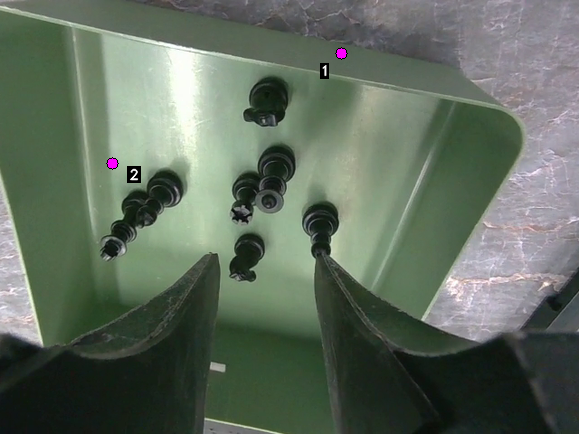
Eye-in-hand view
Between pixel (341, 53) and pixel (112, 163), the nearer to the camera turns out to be pixel (341, 53).
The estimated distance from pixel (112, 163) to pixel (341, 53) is 13.3 cm.
